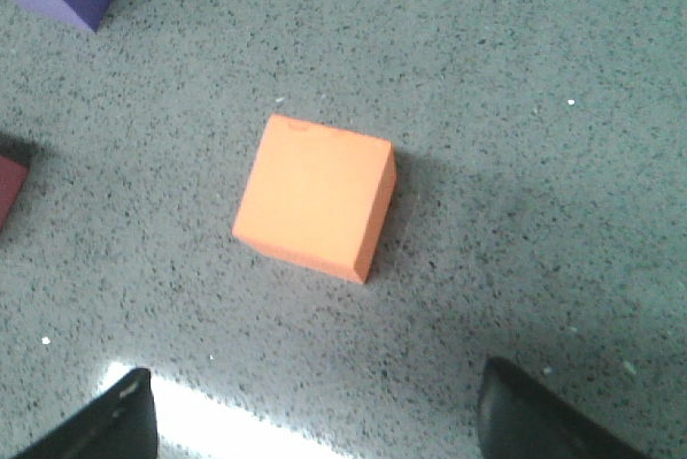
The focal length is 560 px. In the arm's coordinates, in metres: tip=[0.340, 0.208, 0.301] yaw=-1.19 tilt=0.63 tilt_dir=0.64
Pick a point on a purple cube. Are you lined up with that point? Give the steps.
Purple cube: pixel (80, 8)
Going straight down, the gripper lands at: (396, 397)
Error right in the picture: about -0.170 m
Error up in the picture: about 0.229 m
Picture right, in the arm's axes = (cos(yaw), sin(yaw)) = (cos(-1.19), sin(-1.19)) = (0.372, -0.928)
Picture up, in the arm's axes = (-sin(yaw), cos(yaw)) = (0.928, 0.372)
Move = error right * picture right + error up * picture up = -0.170 * (0.372, -0.928) + 0.229 * (0.928, 0.372) = (0.149, 0.243) m
New position = tip + move = (0.340, 0.208) + (0.149, 0.243) = (0.489, 0.451) m
Length of the move = sqrt(0.149^2 + 0.243^2) = 0.285 m
Lined up (within 0.02 m)? 0.285 >= 0.02, so no
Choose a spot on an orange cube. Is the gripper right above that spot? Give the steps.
Orange cube: pixel (323, 181)
Going straight down, the gripper lands at: (396, 397)
Error right in the picture: about -0.023 m
Error up in the picture: about 0.096 m
Picture right, in the arm's axes = (cos(yaw), sin(yaw)) = (cos(-1.19), sin(-1.19)) = (0.372, -0.928)
Picture up, in the arm's axes = (-sin(yaw), cos(yaw)) = (0.928, 0.372)
Move = error right * picture right + error up * picture up = -0.023 * (0.372, -0.928) + 0.096 * (0.928, 0.372) = (0.081, 0.057) m
New position = tip + move = (0.340, 0.208) + (0.081, 0.057) = (0.421, 0.265) m
Length of the move = sqrt(0.081^2 + 0.057^2) = 0.099 m
Lined up (within 0.02 m)? 0.099 >= 0.02, so no
